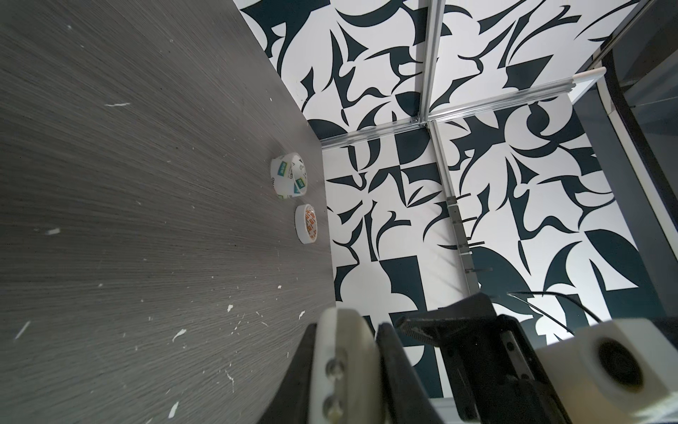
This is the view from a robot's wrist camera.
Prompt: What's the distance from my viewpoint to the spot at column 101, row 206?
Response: about 19.3 centimetres

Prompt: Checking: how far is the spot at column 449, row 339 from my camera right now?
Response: about 20.3 centimetres

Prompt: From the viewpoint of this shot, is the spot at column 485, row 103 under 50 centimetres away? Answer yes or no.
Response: no

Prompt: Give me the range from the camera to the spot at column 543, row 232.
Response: about 76.0 centimetres

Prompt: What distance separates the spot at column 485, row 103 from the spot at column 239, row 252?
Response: about 94.9 centimetres

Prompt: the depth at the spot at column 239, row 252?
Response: about 35.0 centimetres

